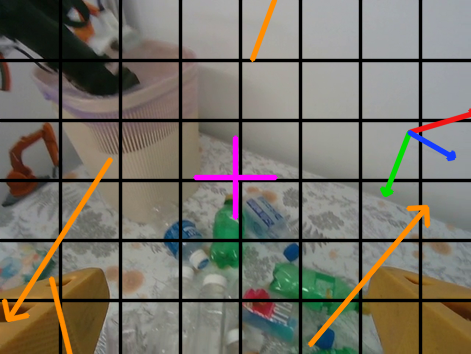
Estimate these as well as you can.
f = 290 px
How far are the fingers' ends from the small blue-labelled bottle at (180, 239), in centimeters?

Approximately 44.4 cm.

